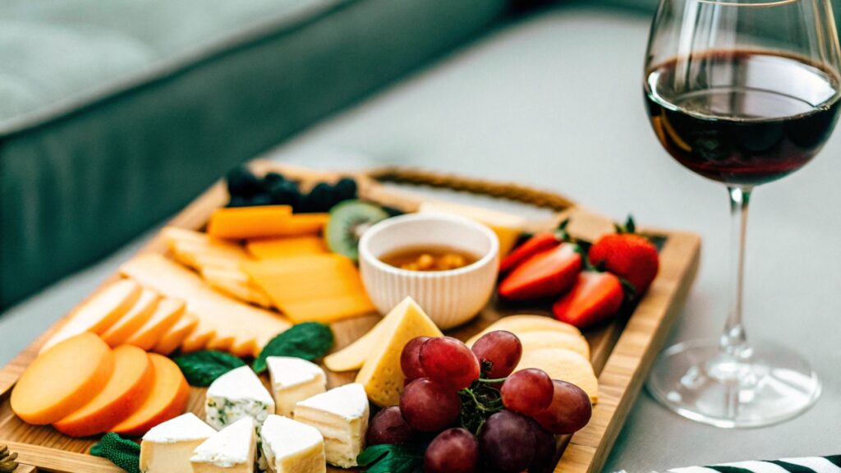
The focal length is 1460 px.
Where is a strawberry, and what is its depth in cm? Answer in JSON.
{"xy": [544, 273], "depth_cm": 80.9}
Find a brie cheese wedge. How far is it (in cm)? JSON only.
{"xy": [338, 421], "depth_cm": 68.5}
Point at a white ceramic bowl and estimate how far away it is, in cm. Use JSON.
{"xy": [431, 285], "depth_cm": 78.9}
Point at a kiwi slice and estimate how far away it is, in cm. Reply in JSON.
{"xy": [351, 226], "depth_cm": 88.1}
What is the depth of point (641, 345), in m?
0.768
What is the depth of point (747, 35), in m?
0.704
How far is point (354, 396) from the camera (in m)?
0.699
